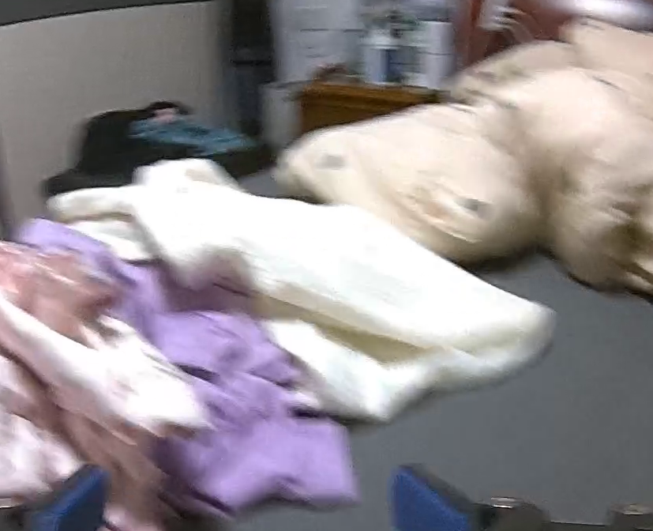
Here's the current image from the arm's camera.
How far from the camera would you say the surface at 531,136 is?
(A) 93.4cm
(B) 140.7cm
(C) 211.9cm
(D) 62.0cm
D
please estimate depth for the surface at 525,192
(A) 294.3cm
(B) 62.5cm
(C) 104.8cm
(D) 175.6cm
B
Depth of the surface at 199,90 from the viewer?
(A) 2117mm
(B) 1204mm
A
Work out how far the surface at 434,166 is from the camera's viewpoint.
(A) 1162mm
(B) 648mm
B
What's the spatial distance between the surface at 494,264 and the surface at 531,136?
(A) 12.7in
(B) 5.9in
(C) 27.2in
B
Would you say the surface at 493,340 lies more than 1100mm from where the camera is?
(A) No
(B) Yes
A
